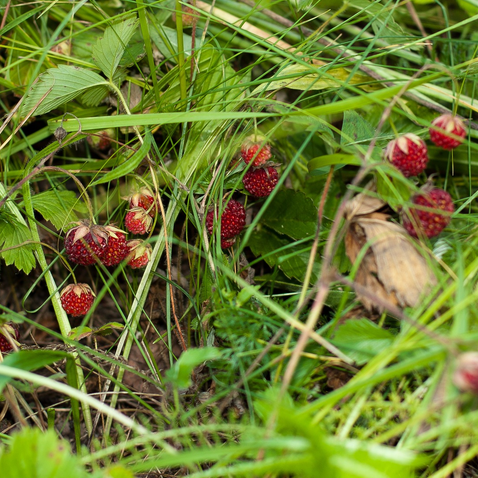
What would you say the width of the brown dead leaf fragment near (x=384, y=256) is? Around 0.8 inches across.
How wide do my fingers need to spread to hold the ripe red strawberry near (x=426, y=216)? 0.5 inches
